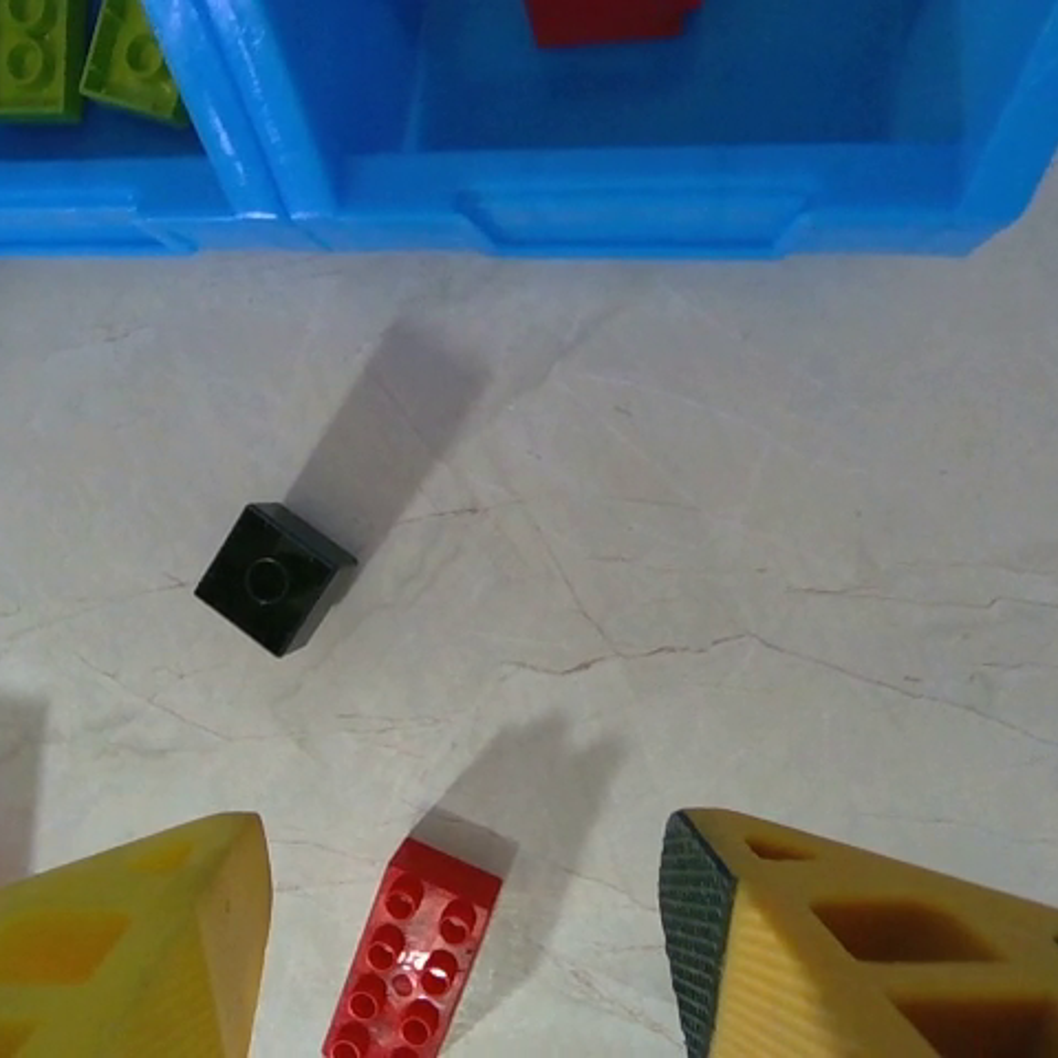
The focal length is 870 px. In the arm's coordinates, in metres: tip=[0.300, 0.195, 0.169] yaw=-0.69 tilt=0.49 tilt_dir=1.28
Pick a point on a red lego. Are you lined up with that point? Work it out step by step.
Red lego: at (430, 913)
Where the gripper would land: (577, 652)
Offset right in the picture ≈ -0.040 m
Offset up in the picture ≈ -0.071 m
Picture right, in the arm's axes = (cos(yaw), sin(yaw)) = (cos(-0.69), sin(-0.69)) = (0.771, -0.637)
Picture up, in the arm's axes = (-sin(yaw), cos(yaw)) = (0.637, 0.771)
Move = offset right × picture right + offset up × picture up = -0.040 × (0.771, -0.637) + (-0.071) × (0.637, 0.771) = (-0.076, -0.029) m
New position = tip + move = (0.300, 0.195) + (-0.076, -0.029) = (0.224, 0.166) m
Distance to move = √((-0.076)² + (-0.029)²) = 0.081 m
Lined up (within 0.02 m)? 0.081 ≥ 0.02, so no
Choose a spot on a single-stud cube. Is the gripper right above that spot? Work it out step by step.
Single-stud cube: at (278, 574)
Where the gripper would land: (577, 652)
Offset right in the picture ≈ -0.080 m
Offset up in the picture ≈ 0.023 m
Picture right, in the arm's axes = (cos(yaw), sin(yaw)) = (cos(-0.69), sin(-0.69)) = (0.771, -0.637)
Picture up, in the arm's axes = (-sin(yaw), cos(yaw)) = (0.637, 0.771)
Move = offset right × picture right + offset up × picture up = -0.080 × (0.771, -0.637) + 0.023 × (0.637, 0.771) = (-0.047, 0.069) m
New position = tip + move = (0.300, 0.195) + (-0.047, 0.069) = (0.253, 0.264) m
Distance to move = √((-0.047)² + 0.069²) = 0.083 m
Lined up (within 0.02 m)? 0.083 ≥ 0.02, so no
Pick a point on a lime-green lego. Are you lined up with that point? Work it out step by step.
Lime-green lego: at (29, 42)
Where the gripper would land: (577, 652)
Offset right in the picture ≈ -0.157 m
Offset up in the picture ≈ 0.181 m
Picture right, in the arm's axes = (cos(yaw), sin(yaw)) = (cos(-0.69), sin(-0.69)) = (0.771, -0.637)
Picture up, in the arm's axes = (-sin(yaw), cos(yaw)) = (0.637, 0.771)
Move = offset right × picture right + offset up × picture up = -0.157 × (0.771, -0.637) + 0.181 × (0.637, 0.771) = (-0.006, 0.240) m
New position = tip + move = (0.300, 0.195) + (-0.006, 0.240) = (0.294, 0.435) m
Distance to move = √((-0.006)² + 0.240²) = 0.240 m
Lined up (within 0.02 m)? 0.240 ≥ 0.02, so no
